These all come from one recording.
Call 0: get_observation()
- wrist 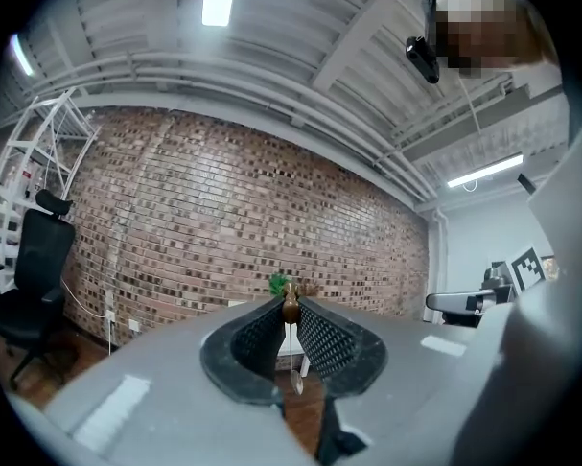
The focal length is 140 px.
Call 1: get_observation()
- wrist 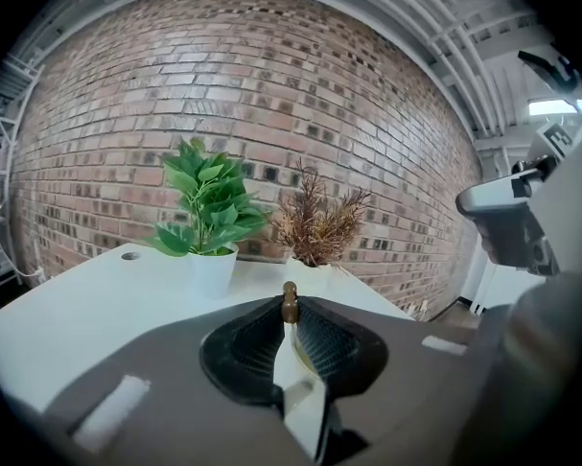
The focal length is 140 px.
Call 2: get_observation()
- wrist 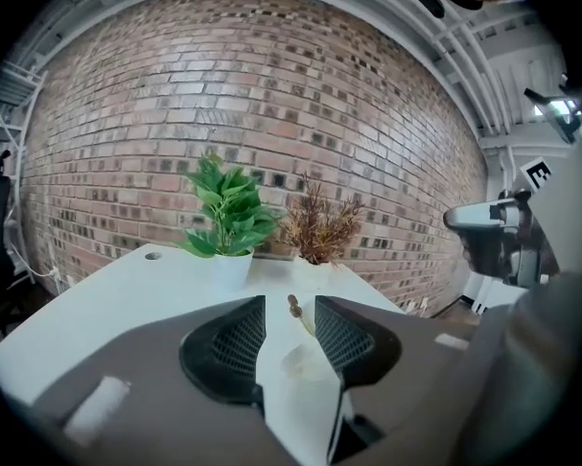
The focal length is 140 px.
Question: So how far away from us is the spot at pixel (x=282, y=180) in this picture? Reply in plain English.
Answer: From where the picture was taken, the spot at pixel (x=282, y=180) is about 19in away.

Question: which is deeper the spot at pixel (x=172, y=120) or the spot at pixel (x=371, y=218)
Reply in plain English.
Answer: Seen from the camera, of the spot at pixel (x=172, y=120) and the spot at pixel (x=371, y=218) the further one is the spot at pixel (x=371, y=218).

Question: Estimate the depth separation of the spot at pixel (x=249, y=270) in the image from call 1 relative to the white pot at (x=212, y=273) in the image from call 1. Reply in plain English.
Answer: Relative to the white pot at (x=212, y=273) in the image from call 1, the spot at pixel (x=249, y=270) in the image from call 1 is further back by 7in.

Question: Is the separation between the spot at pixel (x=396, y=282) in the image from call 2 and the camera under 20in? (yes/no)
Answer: no

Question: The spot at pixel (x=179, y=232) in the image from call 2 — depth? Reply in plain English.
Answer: The camera sees the spot at pixel (x=179, y=232) in the image from call 2 at a depth of 17in.

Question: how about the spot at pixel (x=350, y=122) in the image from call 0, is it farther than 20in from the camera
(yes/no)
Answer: yes

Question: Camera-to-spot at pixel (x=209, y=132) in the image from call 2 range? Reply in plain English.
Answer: The spot at pixel (x=209, y=132) in the image from call 2 is at a depth of 15in.

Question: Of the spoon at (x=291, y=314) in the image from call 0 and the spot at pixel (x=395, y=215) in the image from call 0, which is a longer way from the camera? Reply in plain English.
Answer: Between the spoon at (x=291, y=314) in the image from call 0 and the spot at pixel (x=395, y=215) in the image from call 0, the object deeper in the scene is the spot at pixel (x=395, y=215) in the image from call 0.

